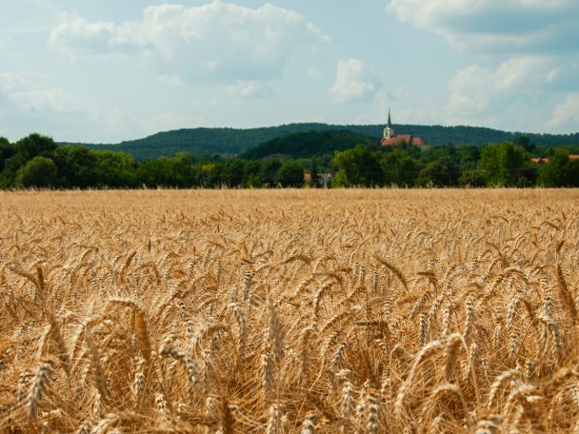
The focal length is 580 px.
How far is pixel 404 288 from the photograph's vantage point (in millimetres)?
3991

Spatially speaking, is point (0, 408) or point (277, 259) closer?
point (0, 408)

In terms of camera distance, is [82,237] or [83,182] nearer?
[82,237]

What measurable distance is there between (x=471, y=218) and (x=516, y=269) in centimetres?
788

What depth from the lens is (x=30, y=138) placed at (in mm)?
69265

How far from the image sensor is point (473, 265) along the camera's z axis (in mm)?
4893

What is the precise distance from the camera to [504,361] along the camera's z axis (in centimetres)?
305

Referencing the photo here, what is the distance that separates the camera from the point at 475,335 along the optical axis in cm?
276

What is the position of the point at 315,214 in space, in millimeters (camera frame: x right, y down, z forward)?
(566, -51, 12705)

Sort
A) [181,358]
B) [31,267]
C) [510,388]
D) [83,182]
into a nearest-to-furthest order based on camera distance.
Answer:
[181,358]
[510,388]
[31,267]
[83,182]

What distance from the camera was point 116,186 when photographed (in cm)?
6415

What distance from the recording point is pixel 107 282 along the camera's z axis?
14.3ft

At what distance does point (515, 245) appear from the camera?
6285 mm

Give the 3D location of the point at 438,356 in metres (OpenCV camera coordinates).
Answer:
(0.66, 0.62, 2.62)

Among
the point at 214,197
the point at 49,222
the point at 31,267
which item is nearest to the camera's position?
the point at 31,267

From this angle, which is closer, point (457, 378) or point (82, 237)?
point (457, 378)

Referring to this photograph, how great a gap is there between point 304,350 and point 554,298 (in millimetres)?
1595

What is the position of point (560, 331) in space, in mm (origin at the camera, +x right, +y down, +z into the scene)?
(1269, 538, 2778)

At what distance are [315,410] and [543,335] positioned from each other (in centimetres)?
129

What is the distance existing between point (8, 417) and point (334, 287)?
2.72 metres

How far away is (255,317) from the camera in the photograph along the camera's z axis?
3.38 metres

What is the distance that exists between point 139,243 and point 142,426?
471 cm

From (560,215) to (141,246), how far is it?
29.0 feet
